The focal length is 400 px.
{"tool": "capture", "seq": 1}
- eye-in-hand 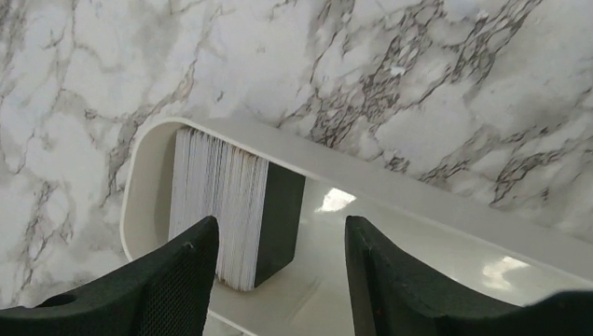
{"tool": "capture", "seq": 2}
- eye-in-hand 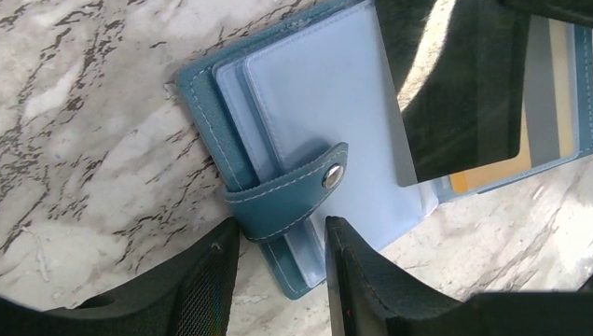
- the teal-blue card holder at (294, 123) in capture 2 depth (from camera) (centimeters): 13.7
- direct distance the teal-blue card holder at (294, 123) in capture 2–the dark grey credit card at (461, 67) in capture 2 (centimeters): 6.5
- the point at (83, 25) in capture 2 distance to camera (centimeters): 11.5
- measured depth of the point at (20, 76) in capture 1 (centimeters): 36.9
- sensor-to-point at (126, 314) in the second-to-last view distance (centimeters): 6.9
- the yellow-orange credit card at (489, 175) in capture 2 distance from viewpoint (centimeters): 17.0
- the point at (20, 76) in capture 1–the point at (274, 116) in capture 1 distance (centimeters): 25.6
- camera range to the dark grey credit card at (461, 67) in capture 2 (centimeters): 14.7
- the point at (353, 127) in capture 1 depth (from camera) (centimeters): 26.5
